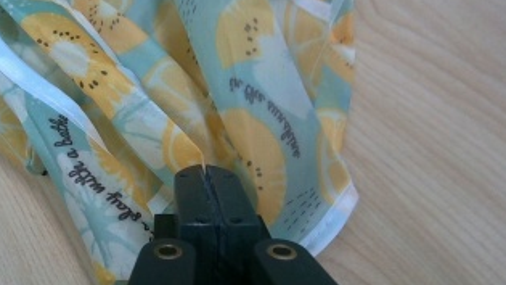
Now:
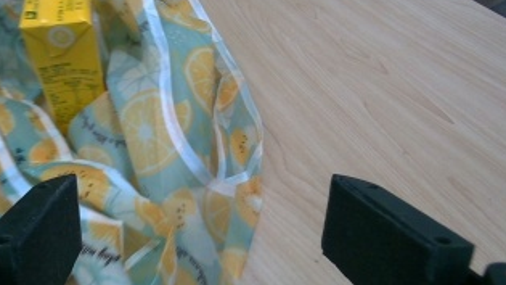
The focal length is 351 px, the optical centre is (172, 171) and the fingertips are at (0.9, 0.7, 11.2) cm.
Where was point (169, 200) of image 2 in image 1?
[231, 9]
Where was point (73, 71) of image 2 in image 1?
out of view
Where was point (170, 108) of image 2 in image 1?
out of view
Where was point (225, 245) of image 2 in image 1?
[316, 103]
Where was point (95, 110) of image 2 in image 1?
out of view
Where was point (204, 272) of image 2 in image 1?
[293, 128]
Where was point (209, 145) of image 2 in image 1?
out of view
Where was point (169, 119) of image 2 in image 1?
out of view
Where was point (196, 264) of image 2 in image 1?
[280, 114]
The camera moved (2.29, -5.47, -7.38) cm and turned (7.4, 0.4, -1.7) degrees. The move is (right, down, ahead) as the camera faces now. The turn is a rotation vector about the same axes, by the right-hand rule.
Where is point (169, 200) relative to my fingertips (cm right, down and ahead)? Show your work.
Same point in image 1: (231, 9)
Lens distortion: small
Without the rotation = (231, 9) rotated by (-7.4, -0.4, 1.7) degrees = (230, 63)
Disparity in y = 63 − 200 = -137 px
Pixels from centre = 63 − 171 = -108 px
Depth = (focal length × move down − pixels from centre × move ahead) ÷ disparity = (351 × (-5.47) − (-108) × (-7.38)) ÷ (-137) = (-1919.97 − 797.04) ÷ (-137) = -2717.01 ÷ (-137) = 19.8 cm
Right of the camera = (x − centre x) × depth ÷ focal length = (169 − 172) × 19.8 ÷ 351 = -0.2 cm
Down from the camera = (y − centre y) × depth ÷ focal length = (200 − 171) × 19.8 ÷ 351 = 1.6 cm
From the fingertips = (right, down, depth) − fingertips = (-0.2, 1.6, 19.8) − (0.9, 0.7, 11.2) = (-1.1, 0.9, 8.6) cm
Between the fingers? no
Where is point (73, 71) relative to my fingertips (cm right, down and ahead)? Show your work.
Same point in image 1: out of view, so can't triangulate
Depth ≈ 22.4 cm
Right of the camera = (x − centre x) × depth ÷ focal length = (73 − 172) × 22.4 ÷ 351 = -6.3 cm
Down from the camera = (y − centre y) × depth ÷ focal length = (71 − 171) × 22.4 ÷ 351 = -6.4 cm
From the fingertips = (right, down, depth) − fingertips = (-6.3, -6.4, 22.4) − (0.9, 0.7, 11.2) = (-7.2, -7.1, 11.2) cm
Between the fingers? no
